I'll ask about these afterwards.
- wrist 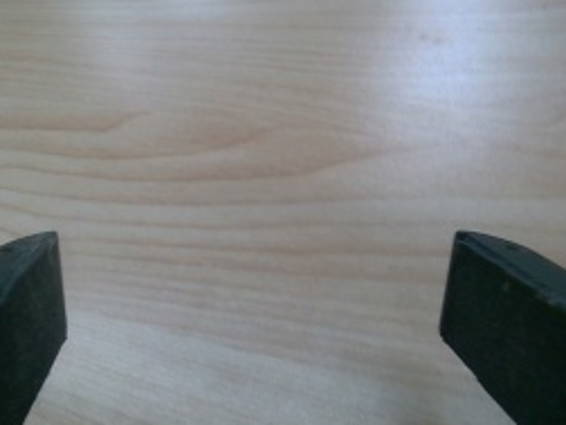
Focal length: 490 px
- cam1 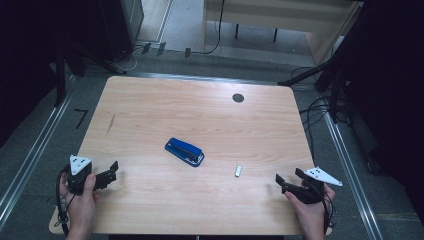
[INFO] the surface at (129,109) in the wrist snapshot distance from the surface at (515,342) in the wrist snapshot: 0.160 meters.
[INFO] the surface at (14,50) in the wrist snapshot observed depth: 0.226 meters.
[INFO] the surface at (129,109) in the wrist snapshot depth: 0.192 meters.
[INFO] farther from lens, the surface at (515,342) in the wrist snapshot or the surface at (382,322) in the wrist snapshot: The surface at (382,322) in the wrist snapshot.
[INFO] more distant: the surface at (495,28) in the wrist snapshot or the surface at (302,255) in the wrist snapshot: The surface at (495,28) in the wrist snapshot.
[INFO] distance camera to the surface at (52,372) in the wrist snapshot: 0.123 meters.
